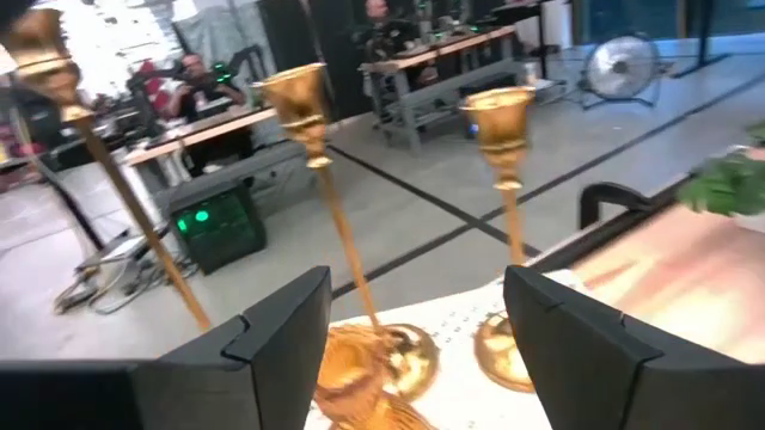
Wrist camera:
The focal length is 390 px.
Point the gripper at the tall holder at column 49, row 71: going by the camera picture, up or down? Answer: up
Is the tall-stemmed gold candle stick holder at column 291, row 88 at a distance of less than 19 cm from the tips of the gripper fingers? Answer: yes
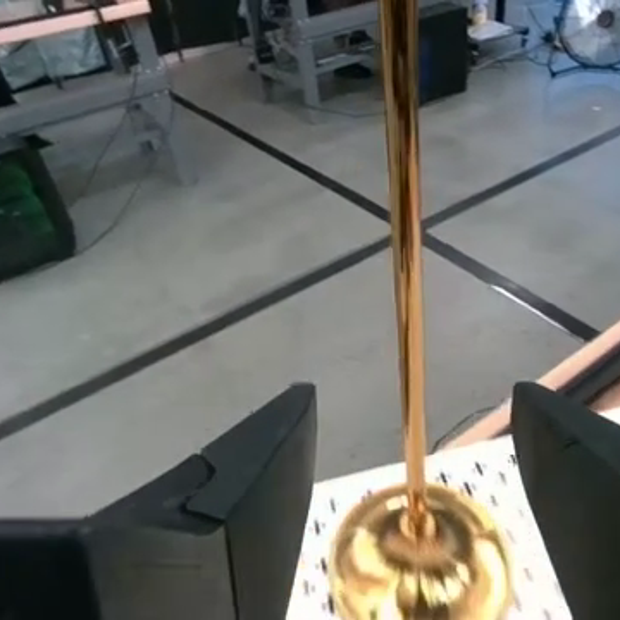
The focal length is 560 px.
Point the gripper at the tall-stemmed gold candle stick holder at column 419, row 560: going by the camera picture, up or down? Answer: down
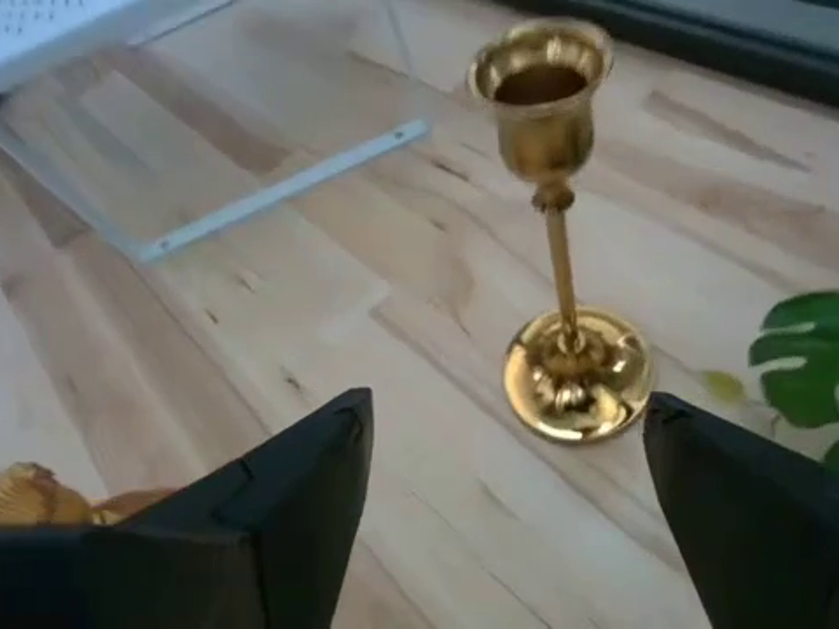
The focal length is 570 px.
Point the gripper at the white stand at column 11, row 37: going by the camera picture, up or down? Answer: up
